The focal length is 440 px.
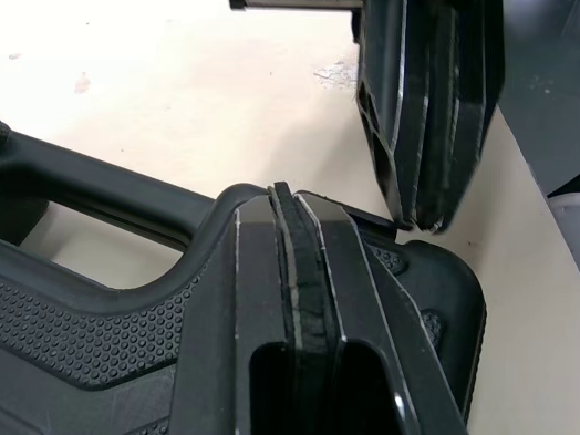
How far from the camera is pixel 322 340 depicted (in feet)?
0.189

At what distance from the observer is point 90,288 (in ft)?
0.298

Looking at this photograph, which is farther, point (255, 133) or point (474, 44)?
point (255, 133)

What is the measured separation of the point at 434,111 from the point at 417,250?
0.033 m

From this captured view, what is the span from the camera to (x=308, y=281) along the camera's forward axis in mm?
65

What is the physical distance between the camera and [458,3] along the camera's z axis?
4.38 inches

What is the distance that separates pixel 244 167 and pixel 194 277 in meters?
0.083

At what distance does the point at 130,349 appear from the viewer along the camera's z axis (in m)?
0.080

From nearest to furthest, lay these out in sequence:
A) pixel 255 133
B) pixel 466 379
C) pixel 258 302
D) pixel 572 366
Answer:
1. pixel 258 302
2. pixel 466 379
3. pixel 572 366
4. pixel 255 133

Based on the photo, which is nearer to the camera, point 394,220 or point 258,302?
point 258,302

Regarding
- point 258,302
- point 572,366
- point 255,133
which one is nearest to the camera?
point 258,302

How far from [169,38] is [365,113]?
14.7 centimetres

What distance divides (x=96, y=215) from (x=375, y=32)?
9.4cm

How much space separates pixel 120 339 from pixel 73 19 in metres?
0.225

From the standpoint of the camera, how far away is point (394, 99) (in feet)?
0.342

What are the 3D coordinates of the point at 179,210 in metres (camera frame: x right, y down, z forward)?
(-0.030, -0.002, 0.118)

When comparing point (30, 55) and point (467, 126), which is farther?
point (30, 55)

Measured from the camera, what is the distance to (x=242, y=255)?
69 millimetres

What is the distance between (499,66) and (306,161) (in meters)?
0.077

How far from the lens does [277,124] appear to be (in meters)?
0.181

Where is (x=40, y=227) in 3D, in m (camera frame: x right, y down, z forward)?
(-0.089, 0.003, 0.150)

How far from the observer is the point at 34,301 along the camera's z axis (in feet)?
0.291

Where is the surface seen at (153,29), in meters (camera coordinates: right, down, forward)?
(-0.072, -0.099, 0.229)
